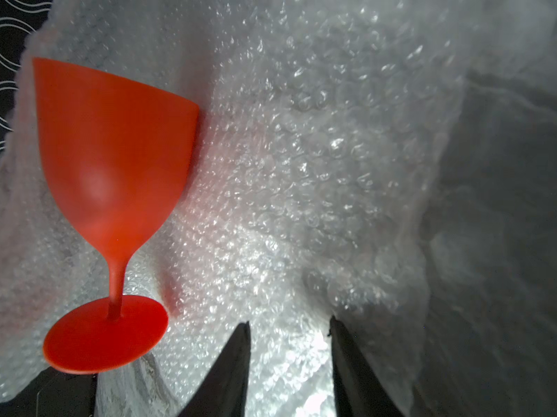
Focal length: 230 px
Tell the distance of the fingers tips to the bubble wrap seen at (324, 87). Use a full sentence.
The straight-line distance between the gripper tips and the bubble wrap seen at (324, 87) is 9.7 cm.
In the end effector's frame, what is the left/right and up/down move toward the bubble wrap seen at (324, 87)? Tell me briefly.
It's 1.2 cm to the right and 8.5 cm up.
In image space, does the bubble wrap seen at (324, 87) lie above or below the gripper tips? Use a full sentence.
The bubble wrap seen at (324, 87) appears above the gripper tips in the photo.
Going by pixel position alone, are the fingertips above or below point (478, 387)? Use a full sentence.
In the picture, the fingertips are above point (478, 387).
